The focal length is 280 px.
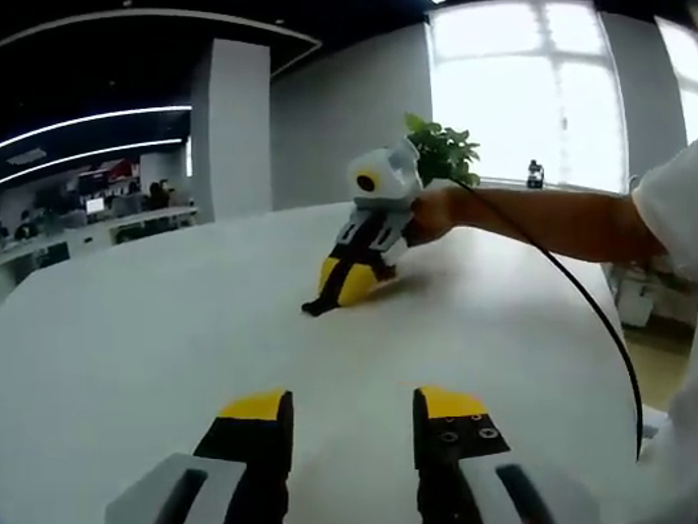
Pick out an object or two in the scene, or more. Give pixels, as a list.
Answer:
- black cable (599, 313)

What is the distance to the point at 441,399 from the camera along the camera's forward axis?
95 millimetres

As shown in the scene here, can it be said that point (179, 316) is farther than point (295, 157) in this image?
No

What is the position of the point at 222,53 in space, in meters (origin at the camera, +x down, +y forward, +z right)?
(-2.050, 1.997, -1.233)

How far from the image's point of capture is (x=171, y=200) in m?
3.839

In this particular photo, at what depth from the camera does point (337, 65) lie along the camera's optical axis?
2.618 meters

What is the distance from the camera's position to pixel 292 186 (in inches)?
141.68

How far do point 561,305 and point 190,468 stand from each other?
0.355 meters

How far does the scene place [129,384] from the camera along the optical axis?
0.155 metres

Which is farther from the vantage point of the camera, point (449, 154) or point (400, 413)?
point (449, 154)

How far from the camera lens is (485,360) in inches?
7.48

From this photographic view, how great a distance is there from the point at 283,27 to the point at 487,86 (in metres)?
2.050

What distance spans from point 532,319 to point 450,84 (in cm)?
259.8

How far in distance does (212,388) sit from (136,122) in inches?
230.05

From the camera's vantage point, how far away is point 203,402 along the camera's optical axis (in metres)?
0.152

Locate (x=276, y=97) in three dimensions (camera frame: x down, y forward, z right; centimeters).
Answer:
(-231.9, 339.6, -100.9)

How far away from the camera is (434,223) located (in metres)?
0.339

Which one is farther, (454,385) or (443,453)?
(454,385)
